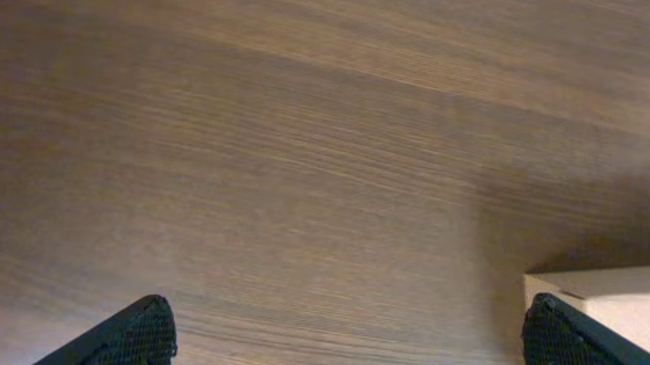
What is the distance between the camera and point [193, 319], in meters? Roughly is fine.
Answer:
It's 0.41 meters away.
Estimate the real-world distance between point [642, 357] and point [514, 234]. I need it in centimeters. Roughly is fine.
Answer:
roughly 38 centimeters
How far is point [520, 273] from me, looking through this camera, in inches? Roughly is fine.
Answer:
About 16 inches from the camera.
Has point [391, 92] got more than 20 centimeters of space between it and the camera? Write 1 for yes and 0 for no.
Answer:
1
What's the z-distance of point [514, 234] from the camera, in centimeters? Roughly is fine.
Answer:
Roughly 42 centimeters from the viewpoint.
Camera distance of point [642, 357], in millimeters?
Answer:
The camera is 64 millimeters from point [642, 357].
